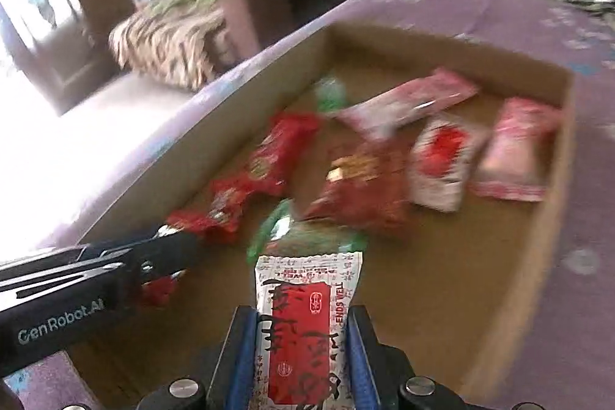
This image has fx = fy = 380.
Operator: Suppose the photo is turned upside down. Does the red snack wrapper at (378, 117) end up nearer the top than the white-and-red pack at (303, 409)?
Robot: No.
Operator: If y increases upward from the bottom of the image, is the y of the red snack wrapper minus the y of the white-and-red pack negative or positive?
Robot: Positive.
